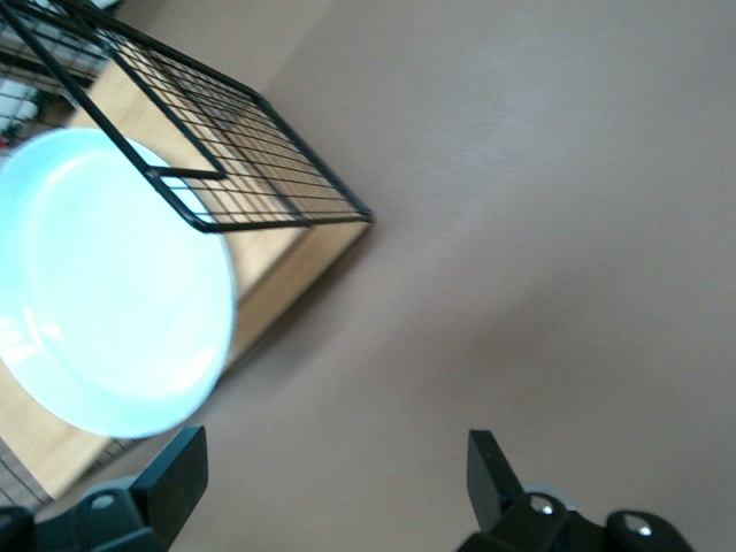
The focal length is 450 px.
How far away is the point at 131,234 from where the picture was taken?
275mm

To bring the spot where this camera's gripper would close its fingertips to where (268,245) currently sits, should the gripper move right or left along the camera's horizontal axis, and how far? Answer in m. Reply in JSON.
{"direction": "left", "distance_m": 0.048}

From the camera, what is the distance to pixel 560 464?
39.4 cm

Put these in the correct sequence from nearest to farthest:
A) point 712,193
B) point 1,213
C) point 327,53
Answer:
1. point 1,213
2. point 712,193
3. point 327,53

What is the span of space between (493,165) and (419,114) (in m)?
0.076

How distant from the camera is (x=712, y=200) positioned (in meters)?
0.333

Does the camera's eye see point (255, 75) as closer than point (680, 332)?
No

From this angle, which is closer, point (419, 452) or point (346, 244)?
point (346, 244)

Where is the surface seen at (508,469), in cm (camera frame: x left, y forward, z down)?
(-3.8, 12.3, 5.3)

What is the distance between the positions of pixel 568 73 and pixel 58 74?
335 mm

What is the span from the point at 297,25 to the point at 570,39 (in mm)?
228

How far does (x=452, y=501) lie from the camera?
0.426 m

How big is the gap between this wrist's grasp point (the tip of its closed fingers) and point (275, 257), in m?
0.125

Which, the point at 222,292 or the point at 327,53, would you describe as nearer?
the point at 222,292

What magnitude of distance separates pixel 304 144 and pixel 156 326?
0.684 feet

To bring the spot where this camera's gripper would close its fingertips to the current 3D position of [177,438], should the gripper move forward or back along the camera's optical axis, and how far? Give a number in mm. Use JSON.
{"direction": "back", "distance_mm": 28}

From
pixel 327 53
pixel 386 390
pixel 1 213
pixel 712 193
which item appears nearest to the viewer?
pixel 1 213

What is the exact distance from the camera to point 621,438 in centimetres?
37.7

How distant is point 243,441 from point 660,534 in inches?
17.73

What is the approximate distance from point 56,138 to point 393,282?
26.7cm

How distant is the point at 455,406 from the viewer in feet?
1.346

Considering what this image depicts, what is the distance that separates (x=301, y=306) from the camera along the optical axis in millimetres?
433

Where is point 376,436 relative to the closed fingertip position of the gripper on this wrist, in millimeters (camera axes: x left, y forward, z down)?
(-16, 272, 96)

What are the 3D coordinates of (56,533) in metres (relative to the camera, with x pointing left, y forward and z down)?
(0.070, 0.099, 0.057)

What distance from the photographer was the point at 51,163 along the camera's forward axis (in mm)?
272

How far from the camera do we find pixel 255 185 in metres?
0.245

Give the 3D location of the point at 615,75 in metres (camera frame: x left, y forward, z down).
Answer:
(-0.186, 0.336, -0.154)
